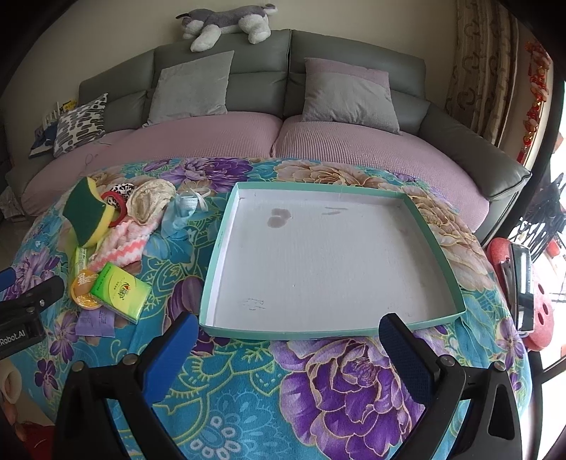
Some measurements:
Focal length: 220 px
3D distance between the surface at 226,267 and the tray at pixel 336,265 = 129 millimeters
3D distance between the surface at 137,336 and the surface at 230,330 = 112 millimeters
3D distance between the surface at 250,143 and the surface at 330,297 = 495 millimeters
